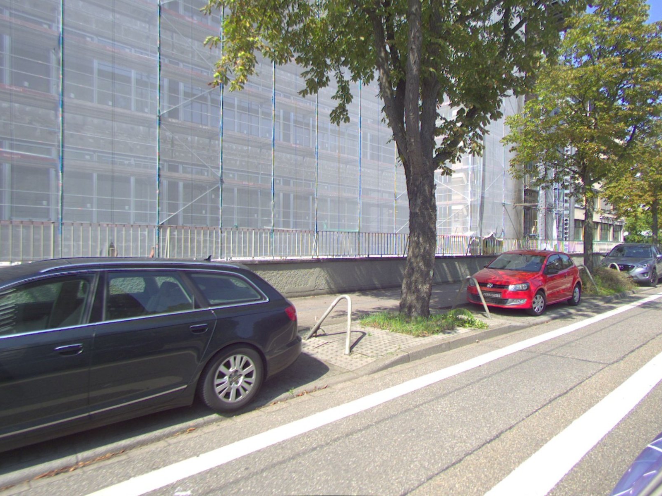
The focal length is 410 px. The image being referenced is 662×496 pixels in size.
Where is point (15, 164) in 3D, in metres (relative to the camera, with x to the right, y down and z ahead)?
(-10.37, -2.66, 13.49)

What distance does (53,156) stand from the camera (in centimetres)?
1322

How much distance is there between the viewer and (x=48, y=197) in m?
13.2

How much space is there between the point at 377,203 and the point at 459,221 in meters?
6.49

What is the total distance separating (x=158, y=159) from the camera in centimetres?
1551

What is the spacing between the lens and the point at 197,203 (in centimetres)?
1637

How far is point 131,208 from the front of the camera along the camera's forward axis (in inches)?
641

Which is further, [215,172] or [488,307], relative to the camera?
[215,172]

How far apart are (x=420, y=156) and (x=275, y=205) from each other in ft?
40.8

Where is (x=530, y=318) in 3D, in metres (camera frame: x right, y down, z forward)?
(4.34, 1.46, 8.94)

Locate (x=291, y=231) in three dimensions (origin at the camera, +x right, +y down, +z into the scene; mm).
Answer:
(-1882, -764, 19632)

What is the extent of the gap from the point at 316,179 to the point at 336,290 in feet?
39.8

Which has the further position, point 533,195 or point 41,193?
point 533,195

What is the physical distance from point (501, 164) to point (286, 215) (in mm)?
15710

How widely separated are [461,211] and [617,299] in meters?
14.8

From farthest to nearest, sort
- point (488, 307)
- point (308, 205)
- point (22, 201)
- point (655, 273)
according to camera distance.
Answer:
point (308, 205) → point (655, 273) → point (22, 201) → point (488, 307)

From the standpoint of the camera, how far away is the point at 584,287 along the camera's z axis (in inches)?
441

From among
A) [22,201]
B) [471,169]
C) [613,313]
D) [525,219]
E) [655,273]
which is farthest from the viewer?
[525,219]

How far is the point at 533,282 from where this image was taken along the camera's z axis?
9.14 meters

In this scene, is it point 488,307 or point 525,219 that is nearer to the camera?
point 488,307

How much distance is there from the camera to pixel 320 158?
20664mm

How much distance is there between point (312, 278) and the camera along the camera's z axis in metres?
10.9

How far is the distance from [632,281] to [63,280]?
671 inches
